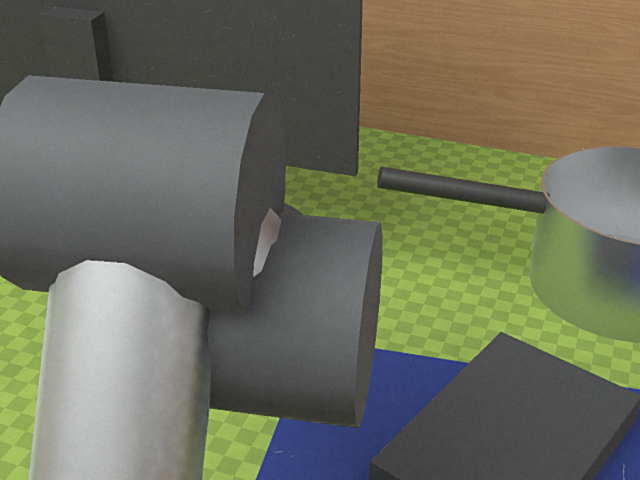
From where the camera stands, is pixel column 505, row 204 or pixel column 303, row 209 closer? Pixel column 505, row 204.
need distance pixel column 505, row 204 to pixel column 303, row 209 28.6 centimetres.
camera-to-pixel column 614, row 293 minus camera-to-pixel column 171, row 325? 45.4 centimetres.
How far does the camera sit from pixel column 31, row 401? 79.5 centimetres.
So how far is pixel column 171, row 325 from pixel column 31, row 401? 46.8 centimetres.
In this image, is pixel column 162, row 440 over 92 centimetres away from the camera? Yes or no? No.
What is the distance between the camera and pixel column 131, row 470? 37.9 centimetres.
